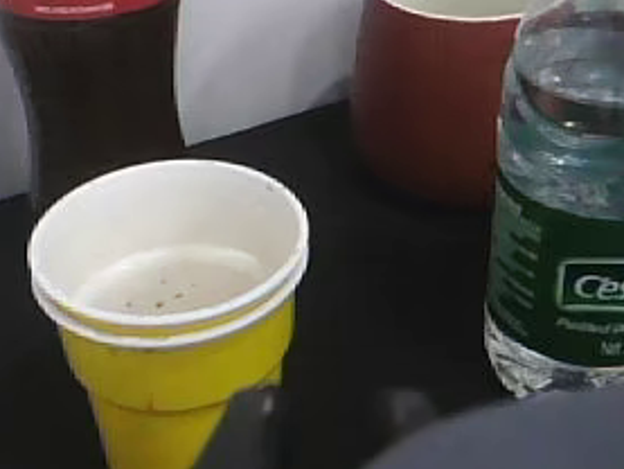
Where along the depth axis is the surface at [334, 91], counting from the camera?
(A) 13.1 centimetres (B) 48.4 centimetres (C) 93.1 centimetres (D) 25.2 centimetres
(B) 48.4 centimetres
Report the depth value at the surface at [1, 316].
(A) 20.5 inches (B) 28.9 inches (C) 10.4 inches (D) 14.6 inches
(D) 14.6 inches
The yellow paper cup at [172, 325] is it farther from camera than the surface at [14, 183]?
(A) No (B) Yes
(A) No
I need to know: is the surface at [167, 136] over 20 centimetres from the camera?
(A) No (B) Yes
(B) Yes
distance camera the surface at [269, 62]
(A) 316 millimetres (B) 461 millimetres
(B) 461 millimetres
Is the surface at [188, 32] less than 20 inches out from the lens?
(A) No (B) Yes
(B) Yes
